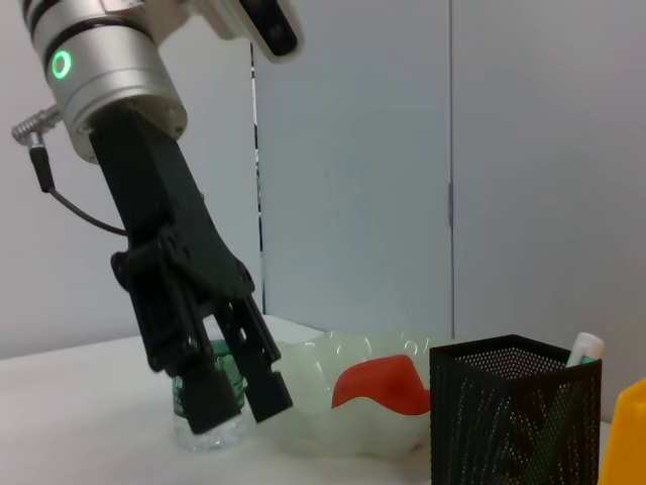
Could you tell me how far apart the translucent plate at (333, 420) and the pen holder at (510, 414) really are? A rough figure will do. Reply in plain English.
Straight-line distance, the translucent plate at (333, 420) to the pen holder at (510, 414): 6 inches.
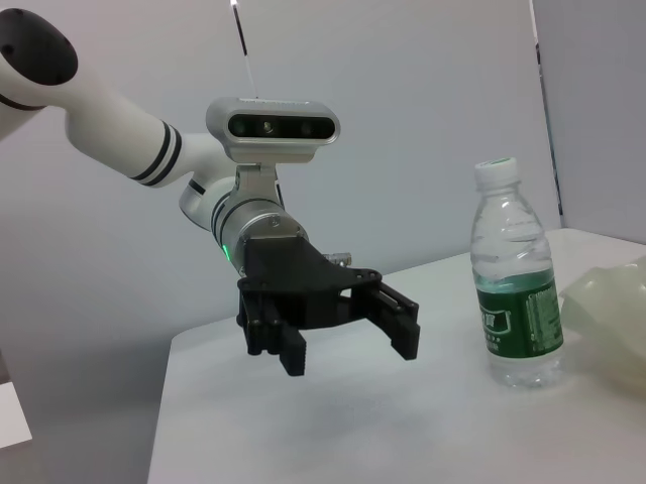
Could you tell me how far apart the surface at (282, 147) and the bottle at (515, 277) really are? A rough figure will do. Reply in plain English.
Straight-line distance, the surface at (282, 147) to the bottle at (515, 277): 8 inches.
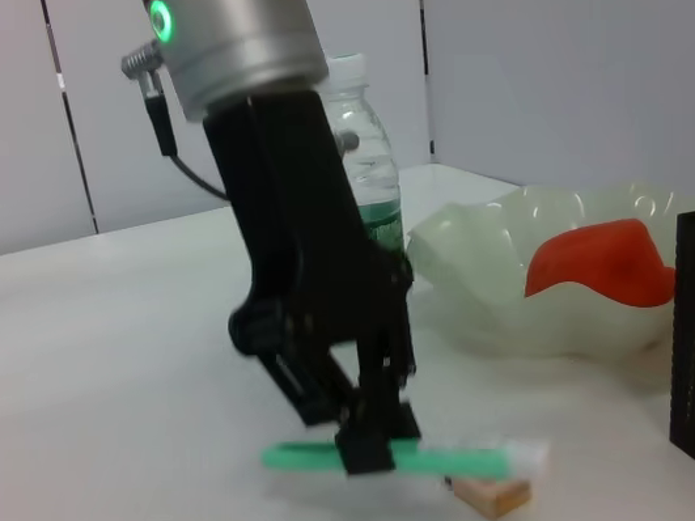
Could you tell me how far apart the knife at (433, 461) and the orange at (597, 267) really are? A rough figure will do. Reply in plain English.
Straight-line distance, the knife at (433, 461) to the orange at (597, 267): 8 inches.
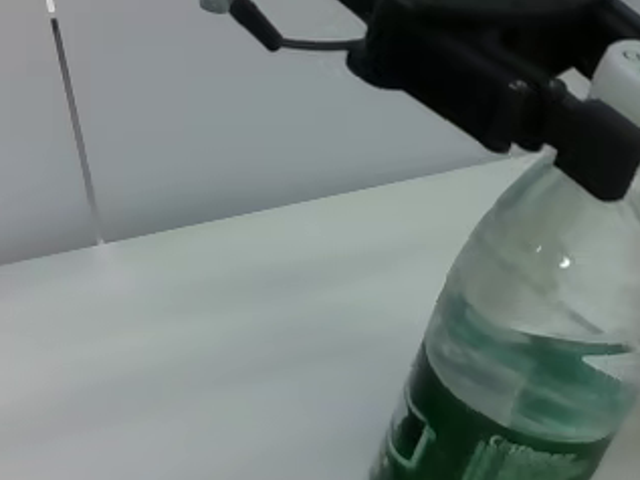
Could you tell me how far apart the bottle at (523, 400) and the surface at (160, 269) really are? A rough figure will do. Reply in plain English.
Straight-line distance, the bottle at (523, 400) to the surface at (160, 269): 19 inches.
